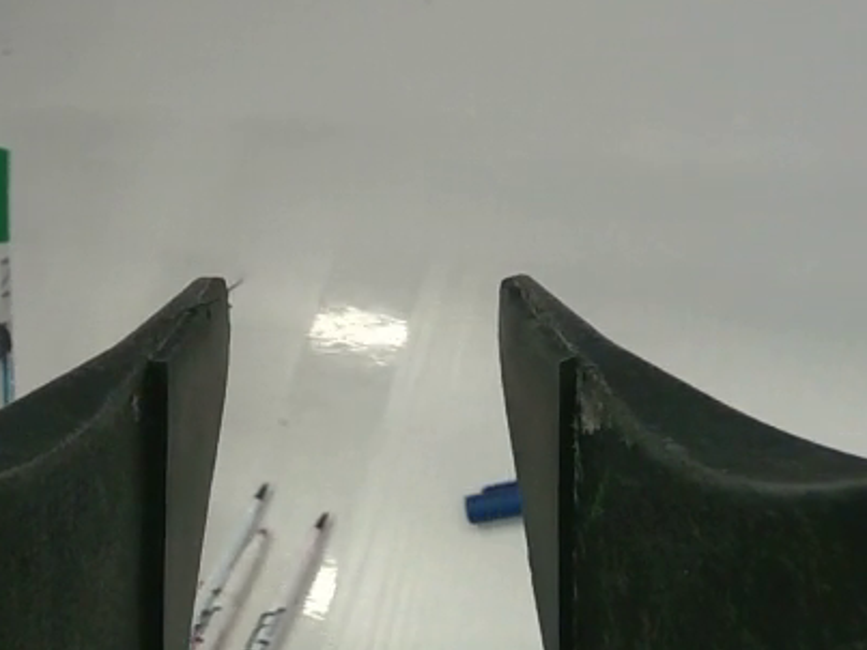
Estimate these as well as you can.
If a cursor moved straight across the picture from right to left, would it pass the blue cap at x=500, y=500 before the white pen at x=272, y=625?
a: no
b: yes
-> b
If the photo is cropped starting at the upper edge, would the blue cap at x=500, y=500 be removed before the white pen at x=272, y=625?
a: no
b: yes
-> b
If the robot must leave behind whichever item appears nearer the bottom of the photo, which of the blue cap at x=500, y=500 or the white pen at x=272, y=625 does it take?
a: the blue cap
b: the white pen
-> a
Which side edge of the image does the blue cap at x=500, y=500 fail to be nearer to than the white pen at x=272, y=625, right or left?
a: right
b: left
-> b
